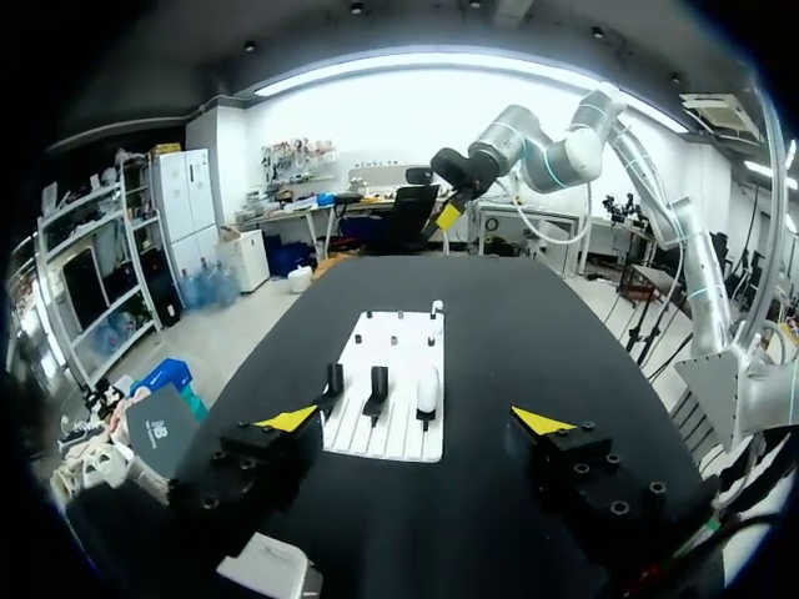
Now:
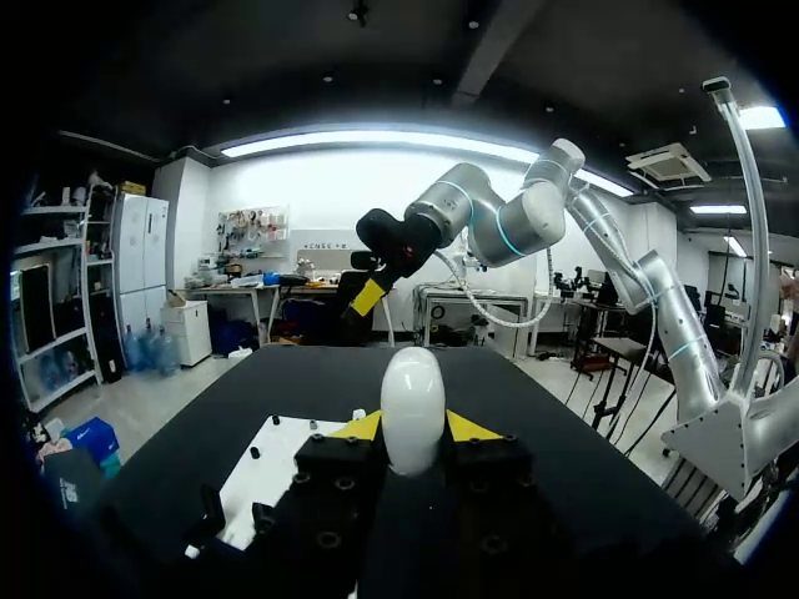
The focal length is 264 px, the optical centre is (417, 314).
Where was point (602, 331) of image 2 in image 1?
[649, 261]
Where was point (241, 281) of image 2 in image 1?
[294, 205]
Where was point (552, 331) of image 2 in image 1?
[602, 253]
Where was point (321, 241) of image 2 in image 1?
[372, 159]
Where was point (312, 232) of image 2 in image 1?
[362, 152]
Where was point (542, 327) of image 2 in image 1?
[592, 248]
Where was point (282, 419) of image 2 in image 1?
[374, 314]
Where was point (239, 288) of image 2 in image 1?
[292, 212]
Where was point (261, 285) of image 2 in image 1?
[315, 206]
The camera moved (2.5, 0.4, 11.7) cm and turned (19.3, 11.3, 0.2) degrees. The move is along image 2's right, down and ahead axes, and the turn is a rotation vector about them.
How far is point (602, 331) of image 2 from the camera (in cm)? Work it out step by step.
Match in image 1: (649, 261)
Lens distortion: too large to triangulate
Estimated depth ~ 288.9 cm
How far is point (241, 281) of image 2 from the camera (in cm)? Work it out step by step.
Match in image 1: (294, 205)
Lens distortion: too large to triangulate
Estimated depth ~ 243.8 cm
